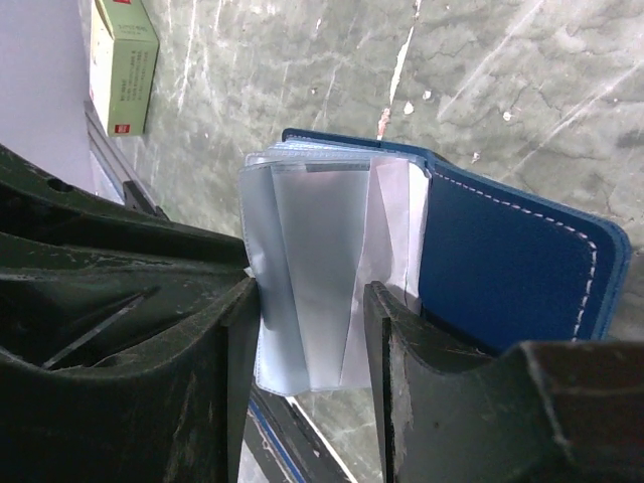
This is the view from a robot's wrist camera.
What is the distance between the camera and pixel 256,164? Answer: 13.5 cm
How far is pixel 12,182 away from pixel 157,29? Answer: 20.4 cm
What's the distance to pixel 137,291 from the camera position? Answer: 14.4 cm
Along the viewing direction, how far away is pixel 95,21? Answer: 29.7 cm
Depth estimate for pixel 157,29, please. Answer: 29.6 cm
